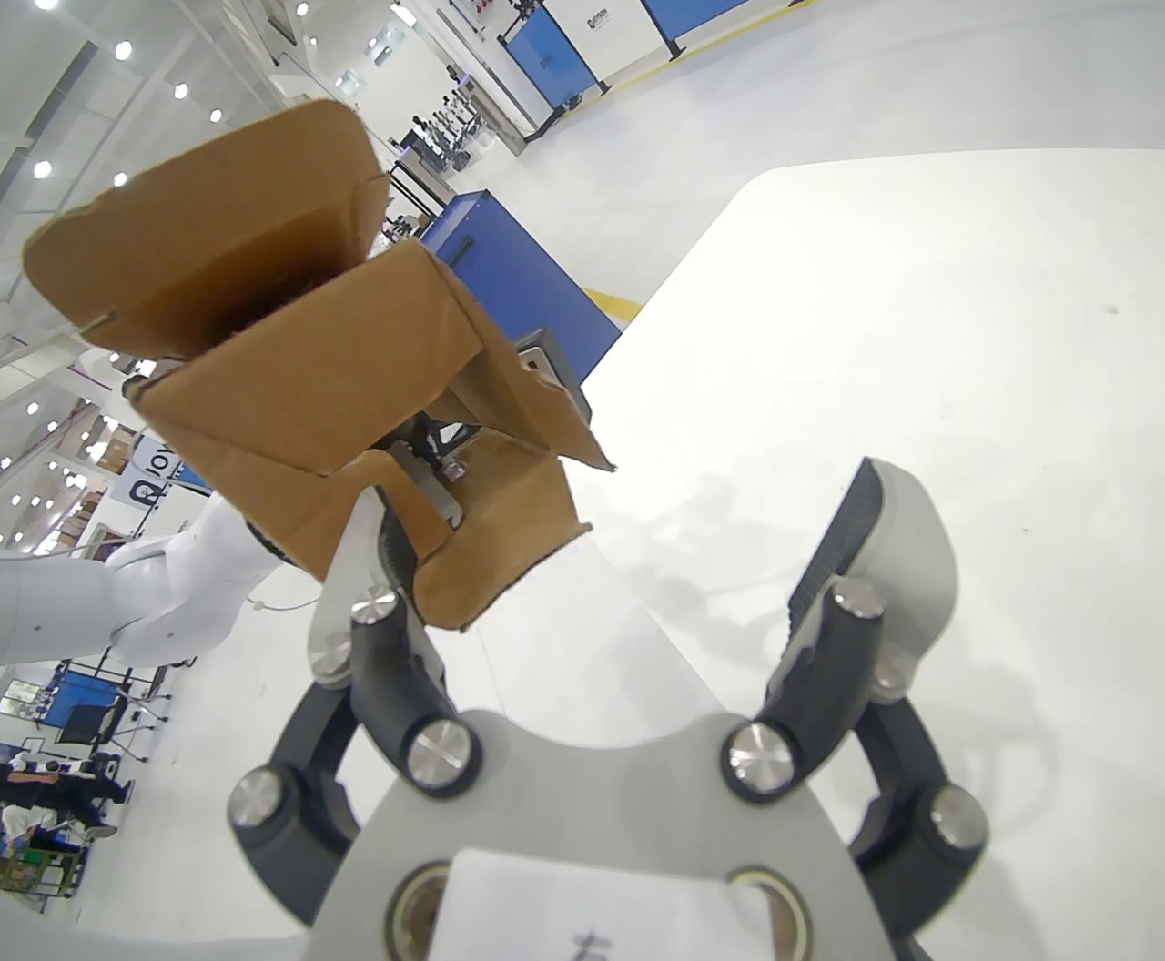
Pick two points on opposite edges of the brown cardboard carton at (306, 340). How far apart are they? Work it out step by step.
True span ≈ 13.6 cm
Endpoints: (166, 163), (503, 589)
Span in the image = √((503 − 166)² + (589 − 163)²) = 543 px
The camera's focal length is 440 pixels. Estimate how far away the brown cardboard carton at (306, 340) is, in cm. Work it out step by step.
Depth = focal length × true span ÷ span in the image = 440 × 13.6 ÷ 543 = 11.0 cm
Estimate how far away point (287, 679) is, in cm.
252.4
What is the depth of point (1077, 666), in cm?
23.0
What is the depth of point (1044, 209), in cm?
37.4
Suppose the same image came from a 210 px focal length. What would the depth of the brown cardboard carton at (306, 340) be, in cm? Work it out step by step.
Depth = focal length × true span ÷ span in the image = 210 × 13.6 ÷ 543 = 5.3 cm
